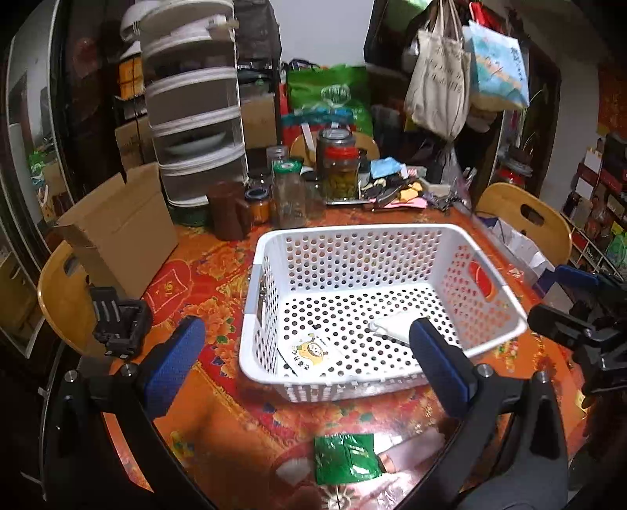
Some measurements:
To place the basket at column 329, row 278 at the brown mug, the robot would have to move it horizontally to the left in the image.
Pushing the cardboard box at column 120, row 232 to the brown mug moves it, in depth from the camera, farther
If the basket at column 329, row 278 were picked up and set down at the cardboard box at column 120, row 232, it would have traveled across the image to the left.
